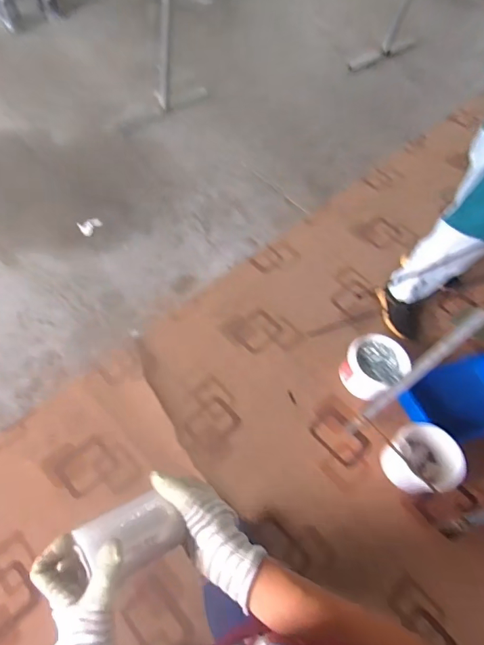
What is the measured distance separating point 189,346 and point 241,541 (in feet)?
3.875

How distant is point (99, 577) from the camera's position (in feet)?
1.190

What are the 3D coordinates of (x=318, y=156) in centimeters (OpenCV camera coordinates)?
(37.2, -87.2, 231.8)

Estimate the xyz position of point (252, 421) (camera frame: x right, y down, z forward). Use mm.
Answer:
(18, 330, 1460)

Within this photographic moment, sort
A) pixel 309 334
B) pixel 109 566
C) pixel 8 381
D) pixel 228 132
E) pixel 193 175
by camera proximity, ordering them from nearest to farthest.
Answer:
1. pixel 109 566
2. pixel 8 381
3. pixel 309 334
4. pixel 193 175
5. pixel 228 132

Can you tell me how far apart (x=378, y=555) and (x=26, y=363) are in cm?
129.3

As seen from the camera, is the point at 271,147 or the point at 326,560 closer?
the point at 326,560

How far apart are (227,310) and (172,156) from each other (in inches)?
32.19

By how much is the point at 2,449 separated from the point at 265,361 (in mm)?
954

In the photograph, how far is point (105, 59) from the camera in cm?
222.2

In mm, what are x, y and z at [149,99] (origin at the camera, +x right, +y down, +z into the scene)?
(-513, -1207, 2237)

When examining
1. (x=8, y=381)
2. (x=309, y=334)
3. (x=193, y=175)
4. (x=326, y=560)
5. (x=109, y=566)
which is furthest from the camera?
(x=193, y=175)

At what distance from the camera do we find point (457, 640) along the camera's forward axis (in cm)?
127.7

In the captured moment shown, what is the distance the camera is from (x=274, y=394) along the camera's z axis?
1544 mm

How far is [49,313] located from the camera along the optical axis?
155.9 centimetres

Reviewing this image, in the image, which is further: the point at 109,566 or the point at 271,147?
the point at 271,147

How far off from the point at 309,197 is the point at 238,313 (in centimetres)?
77.3

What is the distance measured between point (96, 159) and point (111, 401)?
1.134 meters

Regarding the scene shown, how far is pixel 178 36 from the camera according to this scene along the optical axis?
1984mm

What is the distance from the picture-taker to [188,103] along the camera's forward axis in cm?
225.9

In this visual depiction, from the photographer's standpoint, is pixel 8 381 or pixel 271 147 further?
pixel 271 147

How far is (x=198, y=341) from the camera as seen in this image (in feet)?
5.155

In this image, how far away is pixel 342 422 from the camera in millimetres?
1523
